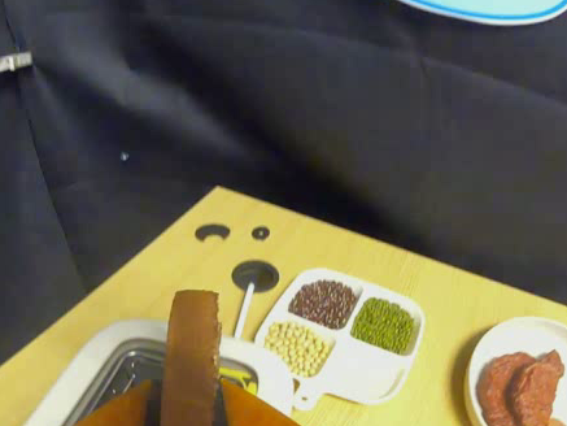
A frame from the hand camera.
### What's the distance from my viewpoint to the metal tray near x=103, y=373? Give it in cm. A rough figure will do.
About 20 cm.

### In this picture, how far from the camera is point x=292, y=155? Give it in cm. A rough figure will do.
About 62 cm.

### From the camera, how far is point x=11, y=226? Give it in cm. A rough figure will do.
About 68 cm.

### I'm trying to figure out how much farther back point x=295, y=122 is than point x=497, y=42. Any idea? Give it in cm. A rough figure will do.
About 18 cm.

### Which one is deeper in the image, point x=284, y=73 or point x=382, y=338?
Point x=284, y=73.

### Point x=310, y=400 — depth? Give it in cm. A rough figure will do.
About 36 cm.

